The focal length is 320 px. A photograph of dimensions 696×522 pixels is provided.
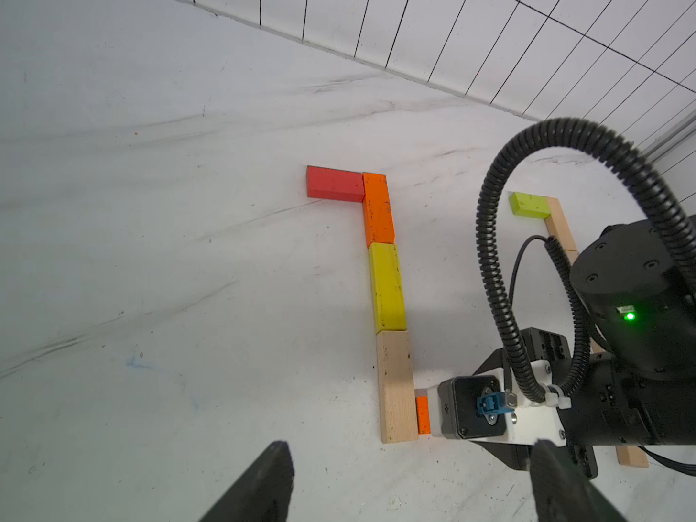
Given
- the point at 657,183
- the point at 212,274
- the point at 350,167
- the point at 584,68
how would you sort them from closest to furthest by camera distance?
1. the point at 657,183
2. the point at 212,274
3. the point at 350,167
4. the point at 584,68

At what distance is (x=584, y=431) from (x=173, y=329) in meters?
0.303

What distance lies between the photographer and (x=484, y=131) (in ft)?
1.642

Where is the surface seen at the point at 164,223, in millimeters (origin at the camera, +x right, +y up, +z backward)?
(-152, 29, -309)

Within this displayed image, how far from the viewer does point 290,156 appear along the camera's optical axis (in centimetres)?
37.6

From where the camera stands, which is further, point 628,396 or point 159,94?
point 159,94

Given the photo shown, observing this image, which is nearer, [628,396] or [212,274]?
[628,396]

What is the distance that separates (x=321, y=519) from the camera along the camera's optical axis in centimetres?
23.8

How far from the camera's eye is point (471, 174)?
0.448 m

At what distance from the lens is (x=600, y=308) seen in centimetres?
14.5

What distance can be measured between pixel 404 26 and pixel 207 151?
12.88 inches

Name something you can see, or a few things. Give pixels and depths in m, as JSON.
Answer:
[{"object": "white marble-look tabletop", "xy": [128, 281], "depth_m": 0.281}, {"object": "red rectangular block", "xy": [334, 183], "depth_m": 0.357}, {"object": "orange rectangular block", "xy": [377, 210], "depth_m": 0.354}]

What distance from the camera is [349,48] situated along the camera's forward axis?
0.496 m

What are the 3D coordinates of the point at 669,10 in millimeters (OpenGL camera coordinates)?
(479, 354, -417)

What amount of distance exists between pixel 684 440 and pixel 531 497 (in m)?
0.176

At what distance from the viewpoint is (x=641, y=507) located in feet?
0.962

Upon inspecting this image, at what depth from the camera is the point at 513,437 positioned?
0.170m

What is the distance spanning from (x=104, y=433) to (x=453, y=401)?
22.6 centimetres
